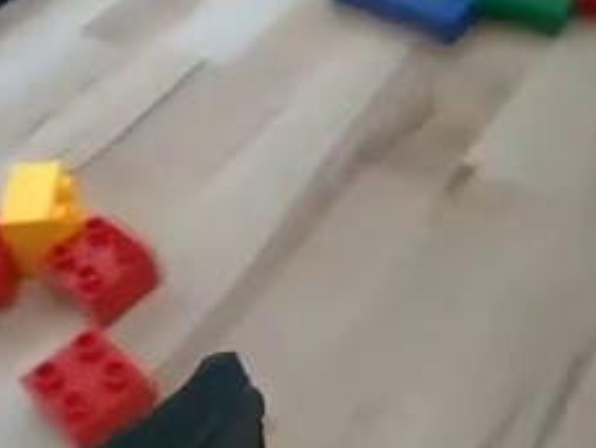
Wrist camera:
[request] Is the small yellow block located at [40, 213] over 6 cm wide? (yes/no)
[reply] no
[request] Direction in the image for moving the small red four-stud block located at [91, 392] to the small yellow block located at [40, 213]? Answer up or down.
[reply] up
